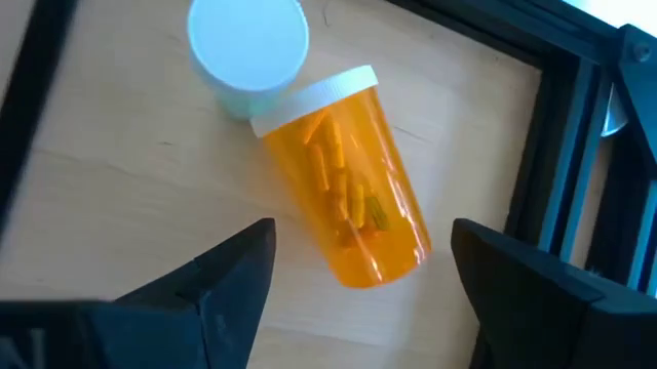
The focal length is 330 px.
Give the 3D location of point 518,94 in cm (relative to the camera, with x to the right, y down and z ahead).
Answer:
(9.6, -4.3, 16.2)

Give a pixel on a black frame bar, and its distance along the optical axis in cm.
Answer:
[554, 154], 14.8 cm

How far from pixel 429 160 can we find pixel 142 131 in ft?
0.392

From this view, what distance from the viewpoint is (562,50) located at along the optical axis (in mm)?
149

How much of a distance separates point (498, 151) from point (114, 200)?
0.549 feet

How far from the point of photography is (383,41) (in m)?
0.145

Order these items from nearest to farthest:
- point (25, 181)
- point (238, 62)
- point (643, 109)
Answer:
1. point (238, 62)
2. point (25, 181)
3. point (643, 109)

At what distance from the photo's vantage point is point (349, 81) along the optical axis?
0.096 metres

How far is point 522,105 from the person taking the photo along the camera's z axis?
162 millimetres

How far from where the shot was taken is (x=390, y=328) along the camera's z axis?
145 millimetres

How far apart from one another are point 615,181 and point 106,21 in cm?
24.5

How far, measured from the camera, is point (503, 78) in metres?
0.160

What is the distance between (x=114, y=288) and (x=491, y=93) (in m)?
0.181

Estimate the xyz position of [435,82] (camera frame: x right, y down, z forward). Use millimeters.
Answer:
(50, -46, 151)

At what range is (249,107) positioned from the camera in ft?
0.317

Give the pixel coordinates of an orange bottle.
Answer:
(349, 195)

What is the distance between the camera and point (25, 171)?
112 millimetres

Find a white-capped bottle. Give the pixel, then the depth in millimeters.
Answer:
(248, 42), 74 millimeters

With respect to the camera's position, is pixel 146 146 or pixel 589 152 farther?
pixel 589 152

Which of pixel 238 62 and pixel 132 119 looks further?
pixel 132 119
